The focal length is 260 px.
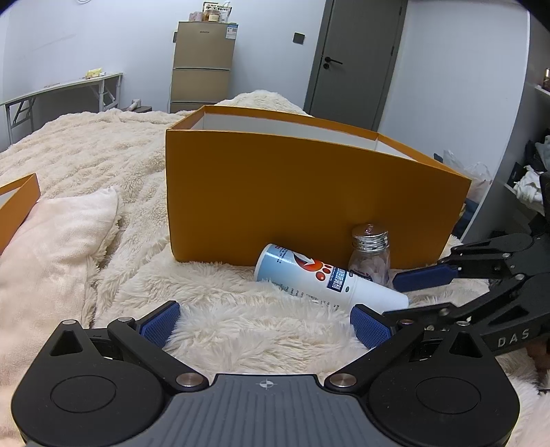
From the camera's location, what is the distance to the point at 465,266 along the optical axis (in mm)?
171

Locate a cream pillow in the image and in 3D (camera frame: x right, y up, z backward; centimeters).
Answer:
(51,247), at (-26.8, 0.1, -24.0)

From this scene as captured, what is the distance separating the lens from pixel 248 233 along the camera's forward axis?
223 mm

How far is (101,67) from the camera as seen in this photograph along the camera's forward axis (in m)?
1.345

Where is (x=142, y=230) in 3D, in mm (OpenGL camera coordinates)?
(-143, 20, -276)

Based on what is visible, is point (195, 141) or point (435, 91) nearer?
point (195, 141)

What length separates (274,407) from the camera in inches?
2.08

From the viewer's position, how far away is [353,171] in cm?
19.2

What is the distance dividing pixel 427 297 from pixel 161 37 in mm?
2205

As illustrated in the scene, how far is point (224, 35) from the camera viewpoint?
120.0cm

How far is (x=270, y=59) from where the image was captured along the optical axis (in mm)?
1652

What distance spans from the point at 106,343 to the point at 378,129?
8.758 feet

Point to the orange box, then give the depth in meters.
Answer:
[292, 198], 0.205 meters

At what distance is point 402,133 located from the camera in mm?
1844

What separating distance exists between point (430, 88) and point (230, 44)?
4.996 feet

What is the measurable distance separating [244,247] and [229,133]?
101 millimetres

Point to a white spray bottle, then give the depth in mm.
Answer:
(319, 279), 198 mm

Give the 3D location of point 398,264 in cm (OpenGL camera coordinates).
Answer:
(14.2, -1.8, -25.3)

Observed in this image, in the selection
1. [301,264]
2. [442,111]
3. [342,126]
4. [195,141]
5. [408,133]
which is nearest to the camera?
[195,141]

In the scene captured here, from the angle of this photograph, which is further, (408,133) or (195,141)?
(408,133)
